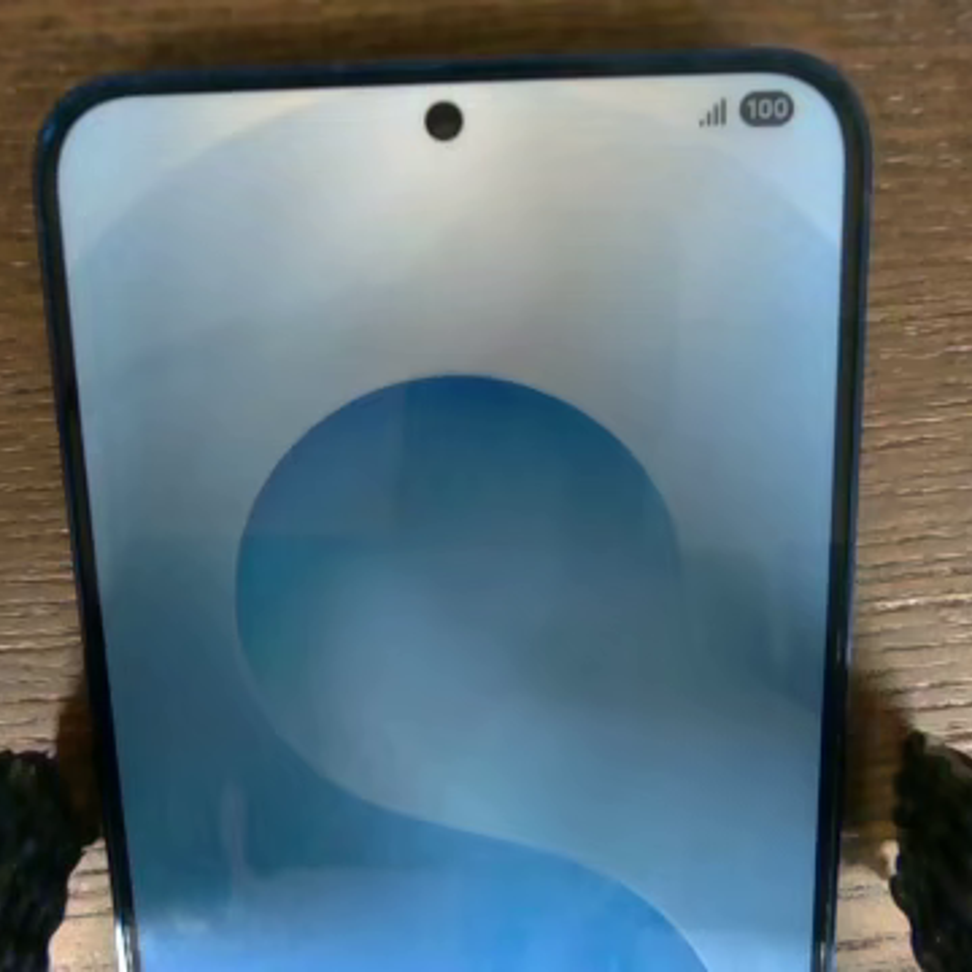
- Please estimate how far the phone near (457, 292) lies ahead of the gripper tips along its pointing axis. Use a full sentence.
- Counting only the direction the gripper points, the phone near (457, 292) is ahead of the jaw tips by 10 millimeters.
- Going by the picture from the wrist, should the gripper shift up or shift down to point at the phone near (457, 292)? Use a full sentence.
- To point straight at the phone near (457, 292), the robot's hand shifts in its camera picture up.
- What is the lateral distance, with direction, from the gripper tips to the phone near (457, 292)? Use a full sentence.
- Centering the tool tip on the phone near (457, 292) calls for a sideways translation of 2 millimeters to the left.
